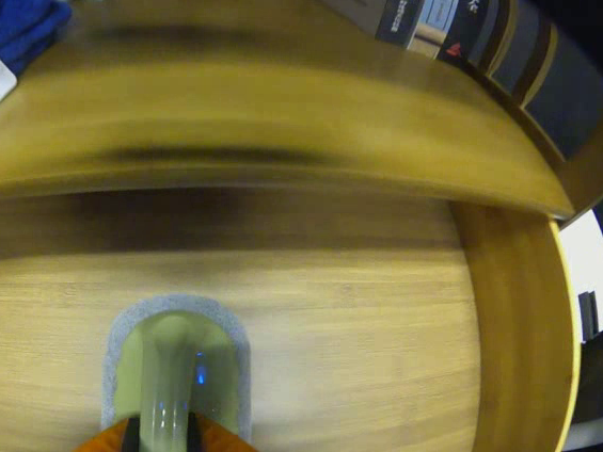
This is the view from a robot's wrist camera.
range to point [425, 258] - 29.5 cm
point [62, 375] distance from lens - 16.1 cm
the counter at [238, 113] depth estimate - 14.7 cm
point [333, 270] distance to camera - 25.9 cm
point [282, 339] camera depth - 21.8 cm
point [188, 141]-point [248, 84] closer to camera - point [188, 141]
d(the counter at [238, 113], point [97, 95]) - 6.7 cm
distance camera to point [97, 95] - 13.6 cm
